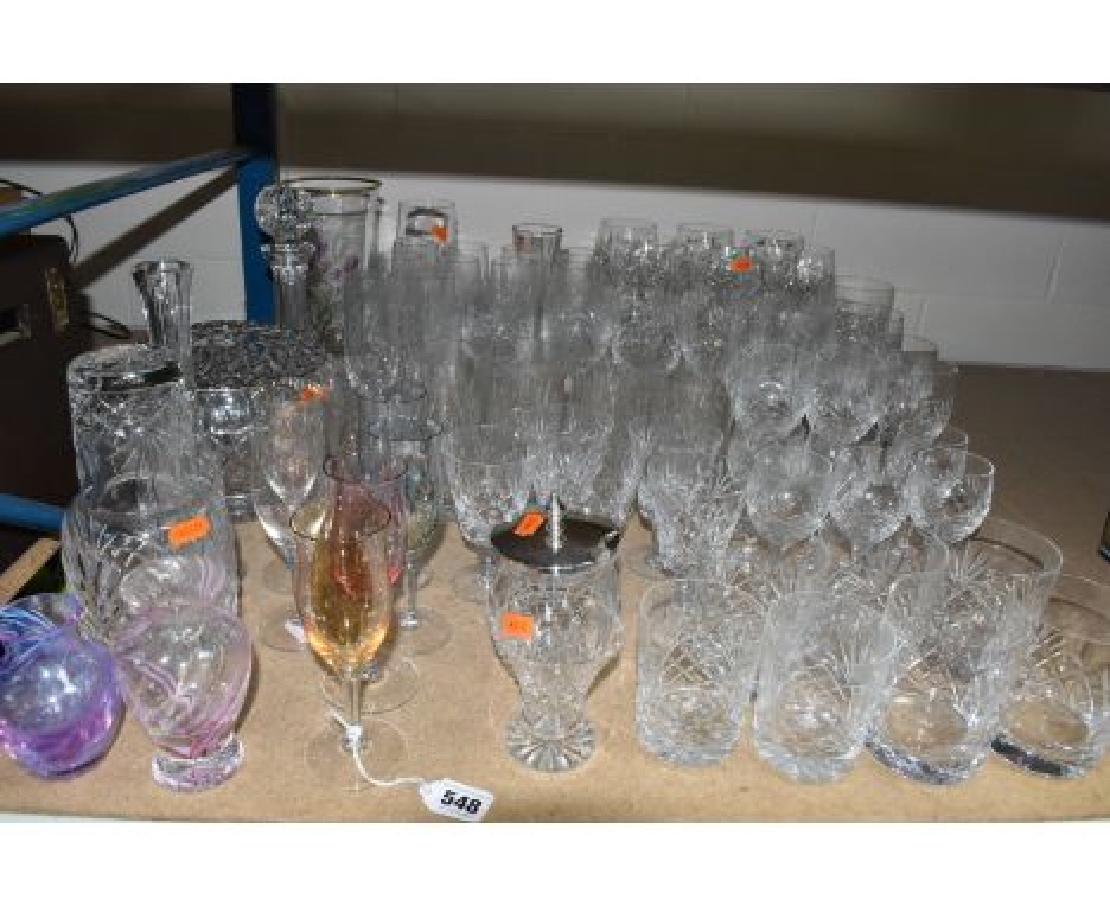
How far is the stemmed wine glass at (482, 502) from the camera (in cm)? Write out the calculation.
Opposite edges: (469, 424), (483, 603)
True size ≈ 18.7 cm
Apparent size = √((483 − 469)² + (603 − 424)²) = 180 px
Focal length ≈ 960 px
Distance from the camera = focal length × true size / apparent size = 960 × 18.7 / 180 = 99.7 cm
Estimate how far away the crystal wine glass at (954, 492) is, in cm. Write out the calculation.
Opposite edges: (952, 448), (951, 544)
True size ≈ 10.7 cm
Apparent size = √((952 − 951)² + (544 − 448)²) = 96 px
Distance from the camera = focal length × true size / apparent size = 960 × 10.7 / 96 = 107.0 cm
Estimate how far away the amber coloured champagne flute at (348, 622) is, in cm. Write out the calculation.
Opposite edges: (341, 457), (354, 789)
True size ≈ 27.0 cm
Apparent size = √((354 − 341)² + (789 − 457)²) = 332 px
Distance from the camera = focal length × true size / apparent size = 960 × 27.0 / 332 = 78.1 cm
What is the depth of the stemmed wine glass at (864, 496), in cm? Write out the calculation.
Opposite edges: (869, 443), (869, 549)
True size ≈ 11.6 cm
Apparent size = 549 − 443 = 106 px
Distance from the camera = focal length × true size / apparent size = 960 × 11.6 / 106 = 105.1 cm
